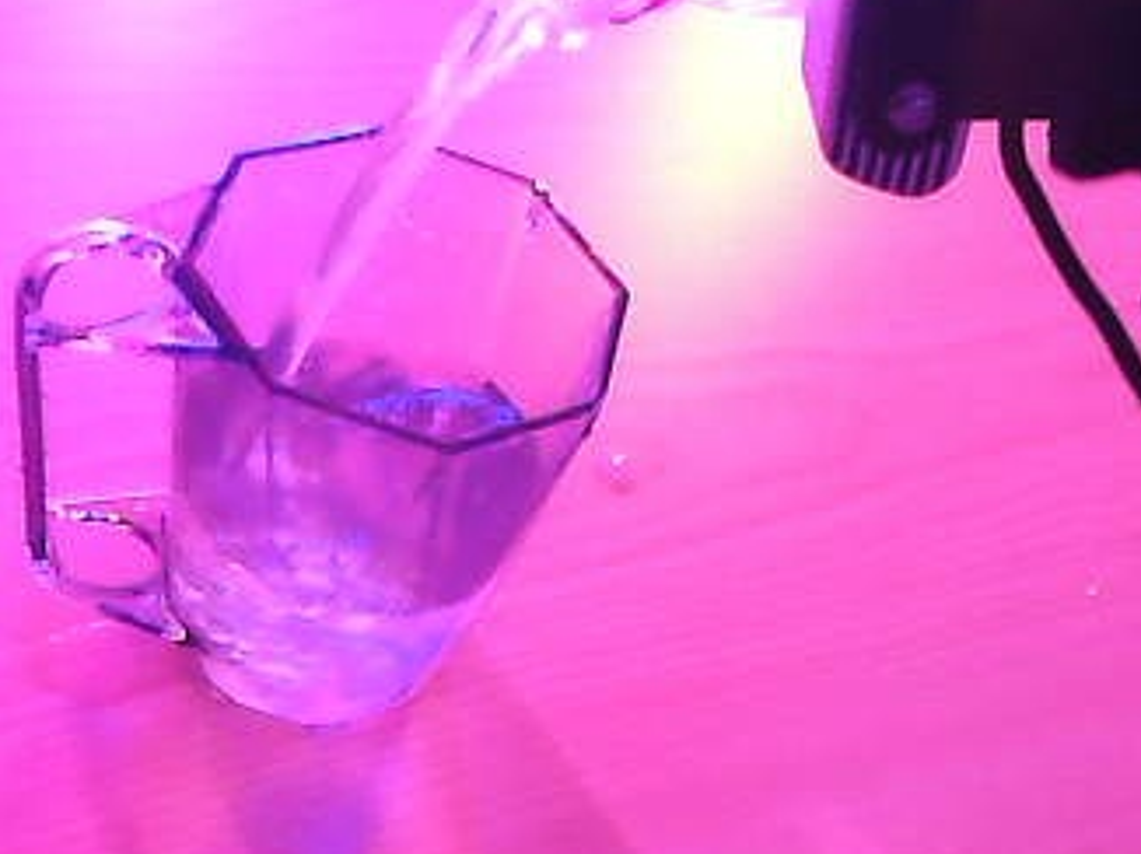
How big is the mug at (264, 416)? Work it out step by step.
Real size ~ 11.2 cm
Edges: (136, 622), (431, 150)
Apparent size = sqrt((431 - 136)**2 + (622 - 150)**2) = 557 px
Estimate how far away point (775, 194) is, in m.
0.50
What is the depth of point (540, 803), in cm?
34.8
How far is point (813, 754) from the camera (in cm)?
37.3
